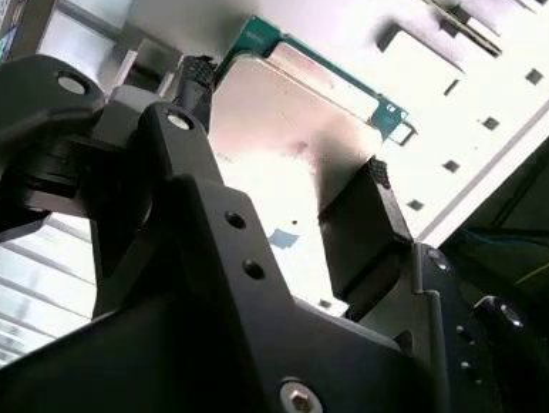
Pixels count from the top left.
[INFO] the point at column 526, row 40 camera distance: 37.9cm
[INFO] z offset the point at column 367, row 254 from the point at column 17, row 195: 4.2cm
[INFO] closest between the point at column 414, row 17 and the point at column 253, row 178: The point at column 253, row 178
